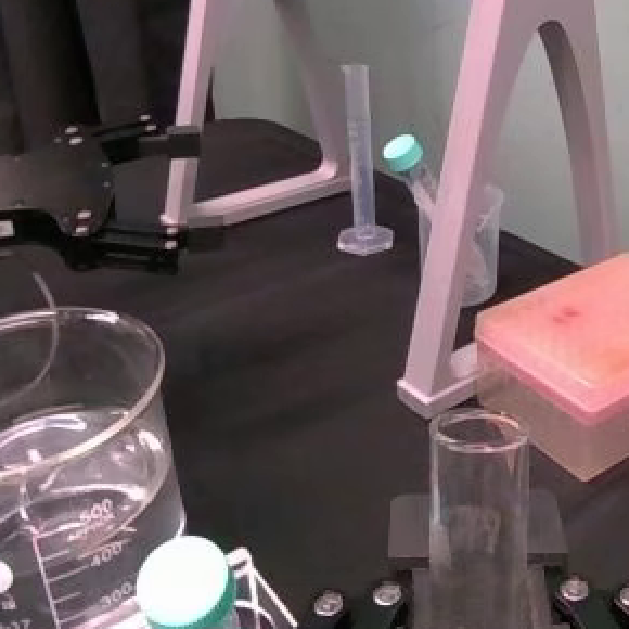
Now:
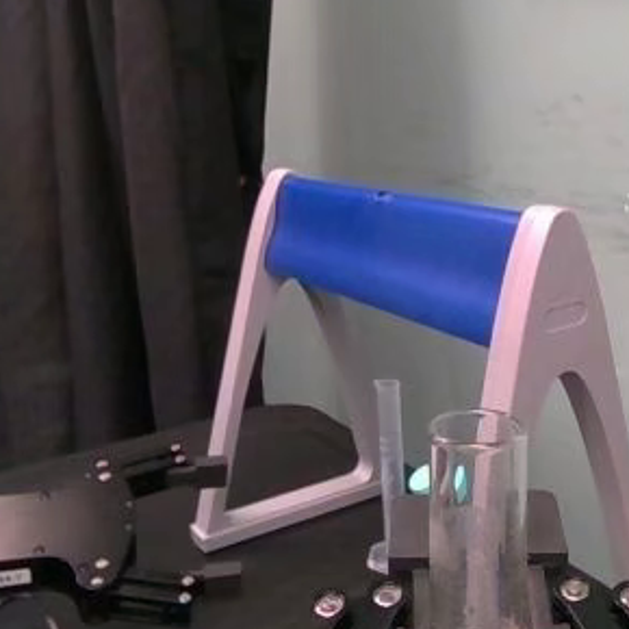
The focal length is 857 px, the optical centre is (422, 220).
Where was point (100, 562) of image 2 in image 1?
[83, 214]
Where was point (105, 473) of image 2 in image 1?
[76, 138]
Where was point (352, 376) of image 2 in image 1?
[315, 69]
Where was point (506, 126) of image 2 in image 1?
out of view
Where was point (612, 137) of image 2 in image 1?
out of view
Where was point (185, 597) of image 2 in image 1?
[171, 245]
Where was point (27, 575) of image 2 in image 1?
[9, 227]
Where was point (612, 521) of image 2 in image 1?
[582, 182]
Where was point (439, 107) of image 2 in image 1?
out of view
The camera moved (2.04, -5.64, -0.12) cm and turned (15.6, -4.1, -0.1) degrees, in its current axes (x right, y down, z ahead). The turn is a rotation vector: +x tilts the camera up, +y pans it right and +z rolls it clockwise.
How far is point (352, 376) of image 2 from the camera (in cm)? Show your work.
Match in image 1: (315, 69)
Lens distortion: small
With the camera's turn undone = (315, 69) rotated by (-15.6, 4.1, 0.1) degrees = (378, 304)
Parallax in y = 304 - 376 = -72 px
Pixels from centre = 304 - 220 = 84 px
Depth = (focal length * move down - pixels from centre * move ahead) / parallax = (857 * (-5.64) - 84 * (-0.12)) / (-72) = (-4833.48 - (-10.08)) / (-72) = -4823.4 / (-72) = 67.0 cm
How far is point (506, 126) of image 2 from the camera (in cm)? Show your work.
Match in image 1: out of view, so can't triangulate
Estimated depth ~ 99.9 cm
